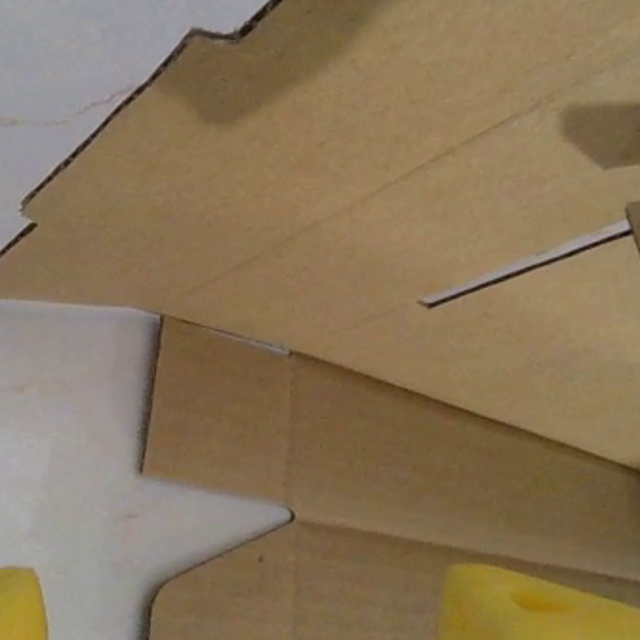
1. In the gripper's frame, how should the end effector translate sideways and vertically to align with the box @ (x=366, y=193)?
Right 2.3 cm, up 3.3 cm.
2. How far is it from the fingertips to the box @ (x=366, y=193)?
7.9 cm.
